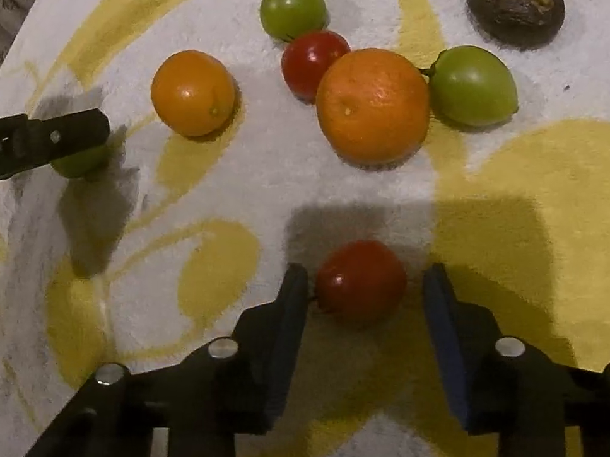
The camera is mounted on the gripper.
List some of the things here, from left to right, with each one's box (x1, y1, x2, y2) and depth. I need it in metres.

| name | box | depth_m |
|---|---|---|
| orange fruit | [151, 50, 237, 137] | 0.146 |
| red tomato | [281, 30, 350, 103] | 0.140 |
| orange fruit | [315, 48, 430, 166] | 0.118 |
| red tomato | [315, 240, 407, 327] | 0.111 |
| green tomato | [430, 45, 519, 127] | 0.121 |

